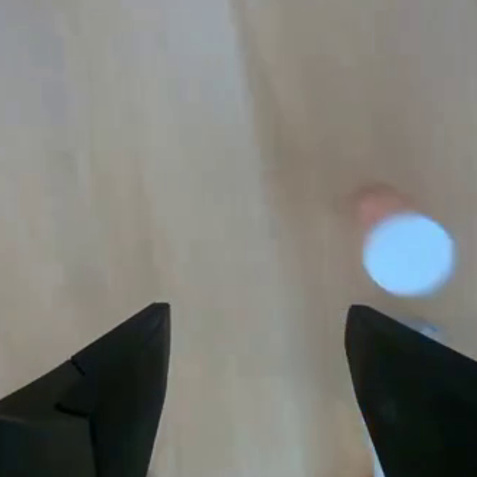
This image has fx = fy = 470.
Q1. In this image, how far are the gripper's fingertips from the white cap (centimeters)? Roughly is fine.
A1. about 7 centimetres

